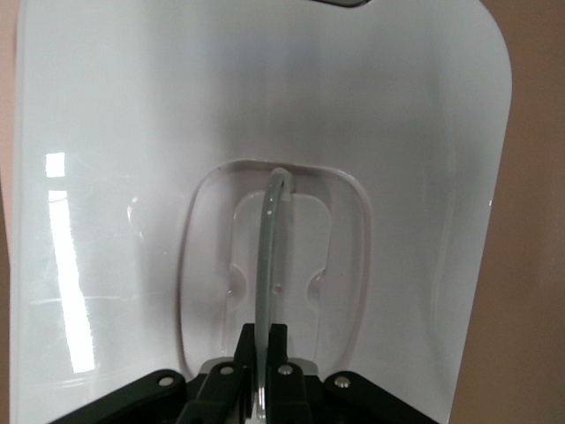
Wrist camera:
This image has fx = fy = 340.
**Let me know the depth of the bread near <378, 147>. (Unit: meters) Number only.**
no bread in this image

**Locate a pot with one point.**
no pot in view

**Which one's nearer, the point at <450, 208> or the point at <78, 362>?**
point at <78, 362>

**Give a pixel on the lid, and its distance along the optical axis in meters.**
<397, 132>, 0.197 m

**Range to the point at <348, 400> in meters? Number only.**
0.101

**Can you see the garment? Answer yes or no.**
no

